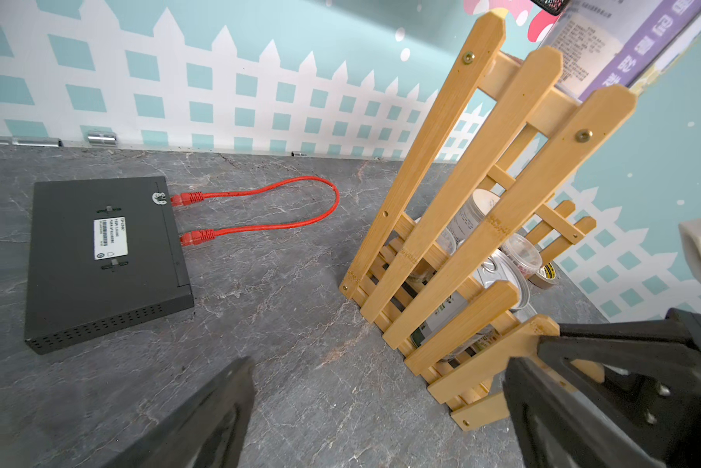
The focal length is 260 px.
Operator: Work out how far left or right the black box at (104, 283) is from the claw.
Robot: left 23.1 cm
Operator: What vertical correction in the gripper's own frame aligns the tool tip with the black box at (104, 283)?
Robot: down 5.2 cm
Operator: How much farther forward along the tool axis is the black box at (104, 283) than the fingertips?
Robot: ~11.5 cm
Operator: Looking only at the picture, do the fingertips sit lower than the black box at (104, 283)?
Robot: yes
